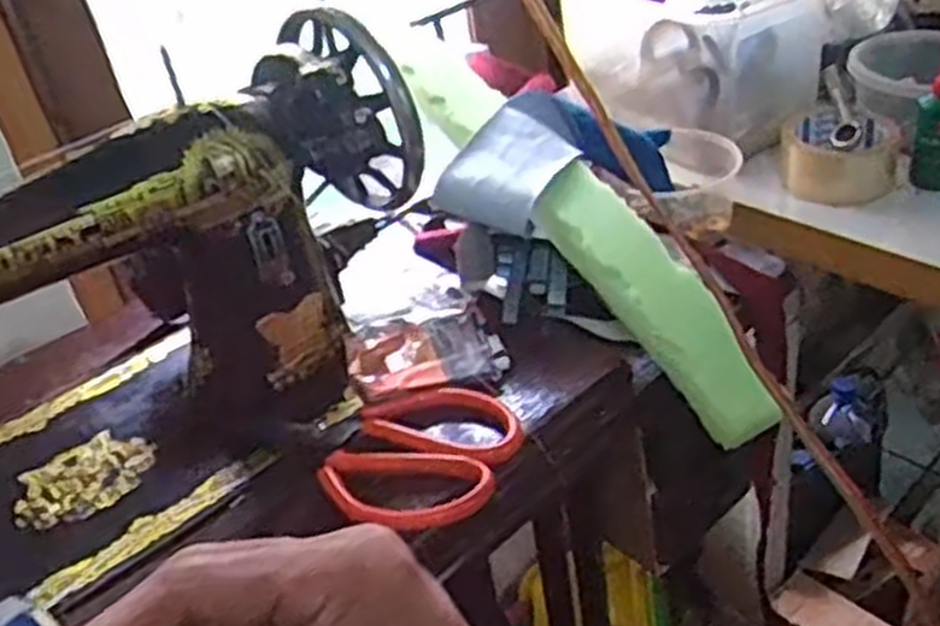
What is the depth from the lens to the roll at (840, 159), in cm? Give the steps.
Edge pixels: (780, 155), (899, 155)
True span parallel to the image plane ≈ 10.5 cm
Span in the image = 899 - 780 = 119 px
Focal length ≈ 960 px
Depth = focal length * true span / span in the image = 960 * 10.5 / 119 = 84.7 cm
